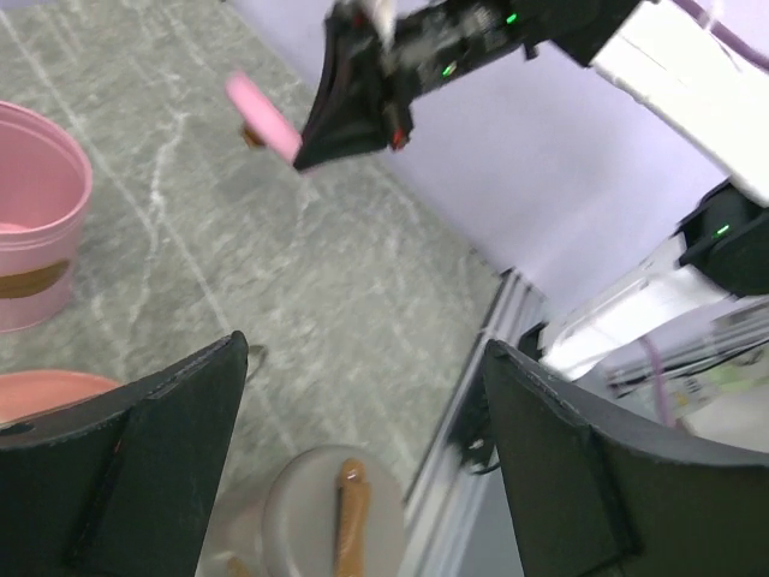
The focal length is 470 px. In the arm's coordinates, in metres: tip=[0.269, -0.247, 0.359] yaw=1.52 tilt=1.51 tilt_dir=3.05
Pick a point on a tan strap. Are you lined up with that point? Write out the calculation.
Tan strap: pixel (353, 486)
Where the gripper would land, going straight down: (152, 512)
Error right in the picture ≈ 0.094 m
Error up in the picture ≈ 0.003 m
Picture right, in the arm's axes = (cos(yaw), sin(yaw)) = (cos(1.52), sin(1.52)) = (0.051, 0.999)
Picture up, in the arm's axes = (-sin(yaw), cos(yaw)) = (-0.999, 0.051)
Move = error right × picture right + error up × picture up = 0.094 × (0.051, 0.999) + 0.003 × (-0.999, 0.051) = (0.002, 0.094) m
Target = tip + move = (0.269, -0.247) + (0.002, 0.094) = (0.271, -0.153) m
Distance to move = √(0.002² + 0.094²) = 0.094 m
Lined up (within 0.02 m)? 0.094 ≥ 0.02, so no
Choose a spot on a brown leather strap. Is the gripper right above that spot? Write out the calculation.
Brown leather strap: pixel (22, 285)
Where the gripper would land, going straight down: (152, 512)
Error right in the picture ≈ -0.141 m
Error up in the picture ≈ 0.123 m
Picture right, in the arm's axes = (cos(yaw), sin(yaw)) = (cos(1.52), sin(1.52)) = (0.051, 0.999)
Picture up, in the arm's axes = (-sin(yaw), cos(yaw)) = (-0.999, 0.051)
Move = error right × picture right + error up × picture up = -0.141 × (0.051, 0.999) + 0.123 × (-0.999, 0.051) = (-0.130, -0.135) m
Target = tip + move = (0.269, -0.247) + (-0.130, -0.135) = (0.139, -0.382) m
Distance to move = √((-0.130)² + (-0.135)²) = 0.187 m
Lined up (within 0.02 m)? 0.187 ≥ 0.02, so no
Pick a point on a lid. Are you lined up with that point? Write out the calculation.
Lid: pixel (303, 501)
Where the gripper would land, going straight down: (152, 512)
Error right in the picture ≈ 0.064 m
Error up in the picture ≈ -0.009 m (as if seen from straight overhead; perspective puts the point's pixel above the landing spot)
Picture right, in the arm's axes = (cos(yaw), sin(yaw)) = (cos(1.52), sin(1.52)) = (0.051, 0.999)
Picture up, in the arm's axes = (-sin(yaw), cos(yaw)) = (-0.999, 0.051)
Move = error right × picture right + error up × picture up = 0.064 × (0.051, 0.999) + (-0.009) × (-0.999, 0.051) = (0.012, 0.063) m
Target = tip + move = (0.269, -0.247) + (0.012, 0.063) = (0.281, -0.184) m
Distance to move = √(0.012² + 0.063²) = 0.064 m
Lined up (within 0.02 m)? 0.064 ≥ 0.02, so no
